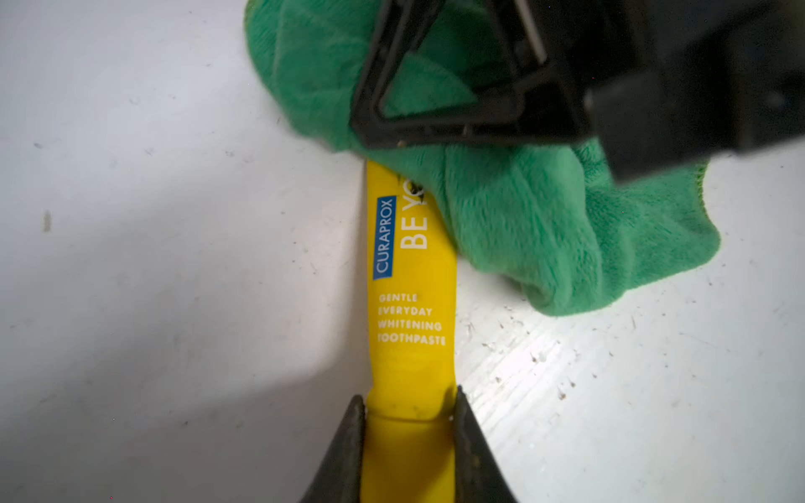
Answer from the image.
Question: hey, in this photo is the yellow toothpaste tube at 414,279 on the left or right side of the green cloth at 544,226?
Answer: left

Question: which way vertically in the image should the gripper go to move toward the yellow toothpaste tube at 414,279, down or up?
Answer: up

